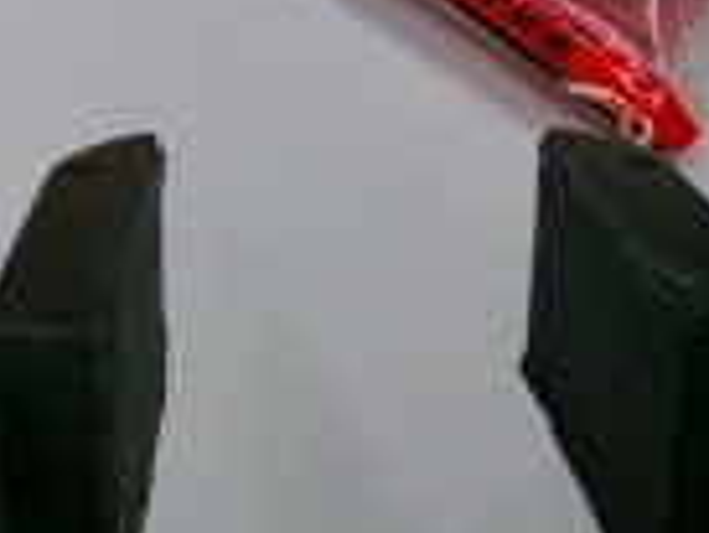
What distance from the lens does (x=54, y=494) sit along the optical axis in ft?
0.241

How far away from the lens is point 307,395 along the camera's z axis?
0.198 meters

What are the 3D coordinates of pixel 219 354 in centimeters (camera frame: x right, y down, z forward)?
(-2.4, 1.5, 20.0)

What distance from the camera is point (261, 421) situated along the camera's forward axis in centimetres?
19.5

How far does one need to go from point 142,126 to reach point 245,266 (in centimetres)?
3.8

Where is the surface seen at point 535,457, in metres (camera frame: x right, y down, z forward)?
(0.030, 0.032, 0.198)

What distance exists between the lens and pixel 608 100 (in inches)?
8.89

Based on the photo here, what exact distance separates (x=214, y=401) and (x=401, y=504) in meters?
0.035

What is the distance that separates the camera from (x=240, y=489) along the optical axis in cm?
18.9

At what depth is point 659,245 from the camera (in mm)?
82

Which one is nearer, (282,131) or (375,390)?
(375,390)

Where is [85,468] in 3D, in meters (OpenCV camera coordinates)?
(-0.017, 0.013, 0.073)

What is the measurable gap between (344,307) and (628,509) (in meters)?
0.125

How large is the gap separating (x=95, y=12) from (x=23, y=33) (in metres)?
0.016

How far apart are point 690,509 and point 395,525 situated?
0.374ft

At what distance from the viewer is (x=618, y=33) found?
0.236 m

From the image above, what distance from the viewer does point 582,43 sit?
0.757 ft

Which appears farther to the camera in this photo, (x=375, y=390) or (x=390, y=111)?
(x=390, y=111)

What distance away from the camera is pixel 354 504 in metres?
0.190

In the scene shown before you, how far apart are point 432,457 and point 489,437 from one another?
0.035 ft
